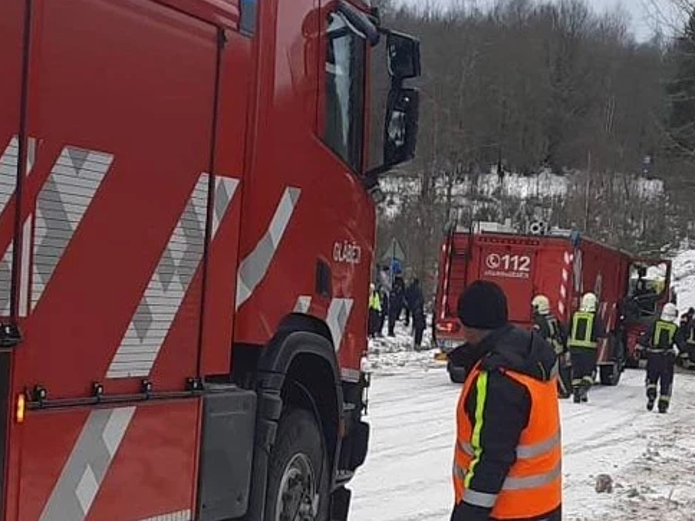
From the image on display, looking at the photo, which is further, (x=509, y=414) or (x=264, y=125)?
(x=264, y=125)

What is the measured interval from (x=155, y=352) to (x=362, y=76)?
261 centimetres

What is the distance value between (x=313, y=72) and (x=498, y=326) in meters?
2.82

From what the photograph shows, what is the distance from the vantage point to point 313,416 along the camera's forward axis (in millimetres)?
7338

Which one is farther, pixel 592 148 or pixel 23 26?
pixel 592 148

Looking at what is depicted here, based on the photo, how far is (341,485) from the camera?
7.78m

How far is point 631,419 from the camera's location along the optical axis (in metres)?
19.0

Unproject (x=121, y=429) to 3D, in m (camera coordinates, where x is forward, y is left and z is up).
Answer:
(5.47, 1.00, -0.75)

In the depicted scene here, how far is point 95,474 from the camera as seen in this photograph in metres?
5.30

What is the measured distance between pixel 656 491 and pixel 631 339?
62.5ft

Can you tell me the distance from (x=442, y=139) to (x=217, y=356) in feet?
152

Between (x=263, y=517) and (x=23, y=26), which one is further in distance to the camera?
(x=263, y=517)

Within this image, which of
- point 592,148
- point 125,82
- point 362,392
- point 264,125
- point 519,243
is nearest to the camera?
point 125,82

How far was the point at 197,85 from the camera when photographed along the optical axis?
6.01 metres

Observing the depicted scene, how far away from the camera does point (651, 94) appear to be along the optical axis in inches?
2946

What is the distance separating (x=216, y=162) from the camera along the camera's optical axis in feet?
20.4

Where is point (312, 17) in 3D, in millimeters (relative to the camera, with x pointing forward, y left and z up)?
(7081, 200, 1372)

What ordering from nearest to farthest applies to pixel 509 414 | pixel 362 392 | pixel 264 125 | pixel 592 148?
1. pixel 509 414
2. pixel 264 125
3. pixel 362 392
4. pixel 592 148

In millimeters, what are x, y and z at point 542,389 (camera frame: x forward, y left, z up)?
(4687, -723, -481)

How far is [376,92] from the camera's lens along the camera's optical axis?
25.3ft

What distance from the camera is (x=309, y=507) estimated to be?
732 cm

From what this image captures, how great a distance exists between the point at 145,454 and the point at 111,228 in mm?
1067

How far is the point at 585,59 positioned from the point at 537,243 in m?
52.8
